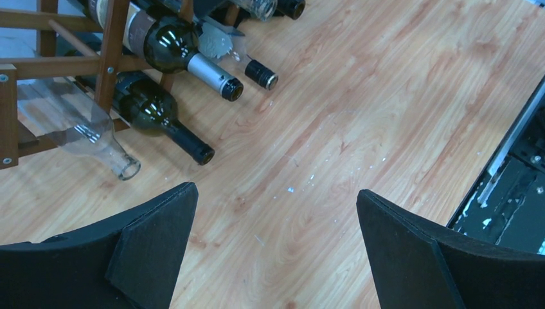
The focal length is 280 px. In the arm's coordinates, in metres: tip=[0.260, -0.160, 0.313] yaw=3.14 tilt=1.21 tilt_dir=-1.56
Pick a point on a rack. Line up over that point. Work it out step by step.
Rack: at (21, 144)
Where the gripper would land: (284, 233)
Offset right in the image ≈ -0.295 m
Offset up in the image ≈ 0.079 m
Image right, in the arm's axes = (cos(yaw), sin(yaw)) = (cos(3.14), sin(3.14)) = (-1.000, 0.002)
Image up, in the arm's axes = (-sin(yaw), cos(yaw)) = (-0.002, -1.000)
Move = offset right · image right + offset up · image up = -0.295 · (-1.000, 0.002) + 0.079 · (-0.002, -1.000) = (0.295, -0.080) m
Goal = tip + move = (0.260, -0.160) + (0.295, -0.080) = (0.555, -0.240) m
Length of the move = √(0.295² + (-0.080)²) = 0.306 m
Lined up already (within 0.02 m)? 0.306 ≥ 0.02, so no
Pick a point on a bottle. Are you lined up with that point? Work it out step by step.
Bottle: at (159, 37)
Where the gripper would land: (284, 233)
Offset right in the image ≈ -0.149 m
Offset up in the image ≈ 0.211 m
Image right, in the arm's axes = (cos(yaw), sin(yaw)) = (cos(3.14), sin(3.14)) = (-1.000, 0.002)
Image up, in the arm's axes = (-sin(yaw), cos(yaw)) = (-0.002, -1.000)
Move = offset right · image right + offset up · image up = -0.149 · (-1.000, 0.002) + 0.211 · (-0.002, -1.000) = (0.149, -0.211) m
Goal = tip + move = (0.260, -0.160) + (0.149, -0.211) = (0.409, -0.371) m
Length of the move = √(0.149² + (-0.211)²) = 0.258 m
Lined up (within 0.02 m)? 0.258 ≥ 0.02, so no
